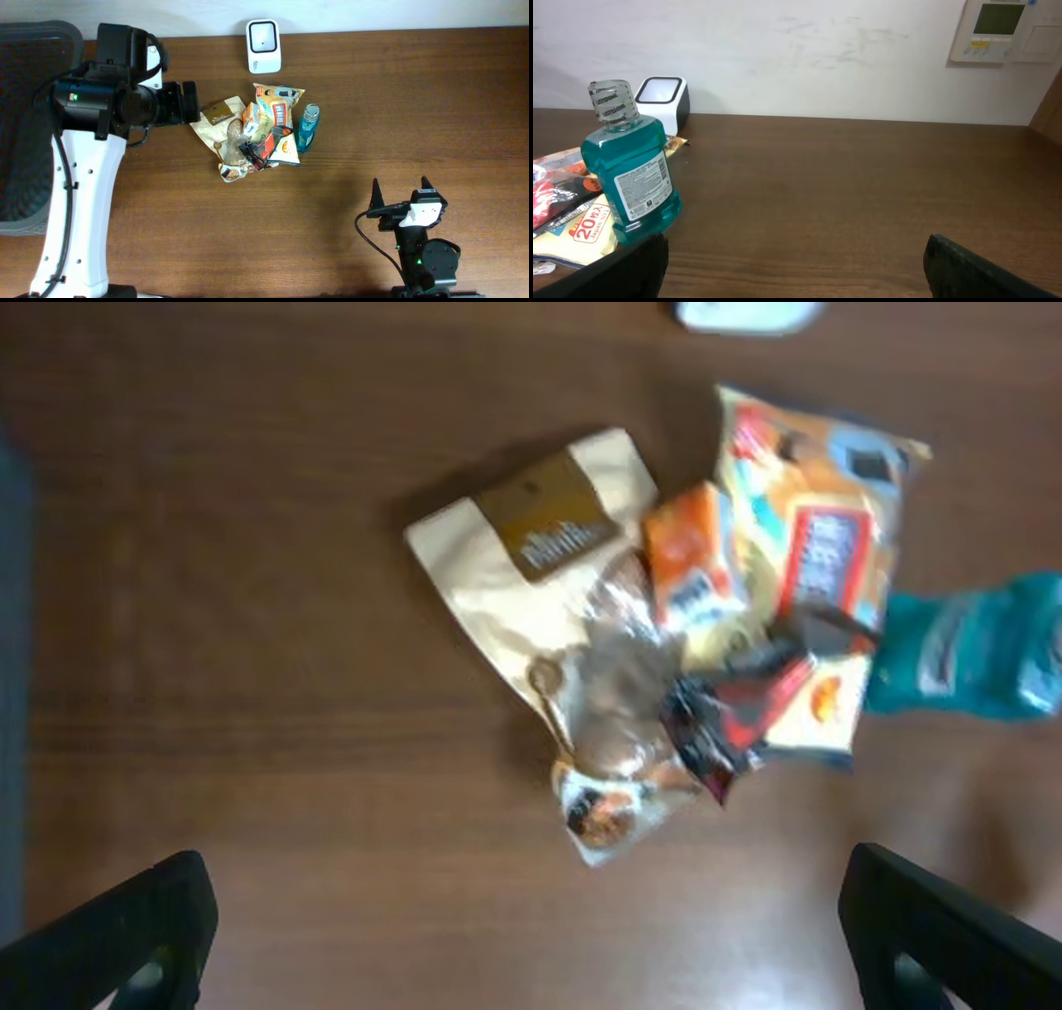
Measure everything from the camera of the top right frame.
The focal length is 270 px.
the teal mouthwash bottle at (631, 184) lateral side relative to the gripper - left
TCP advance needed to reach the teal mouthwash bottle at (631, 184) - 5.9 inches
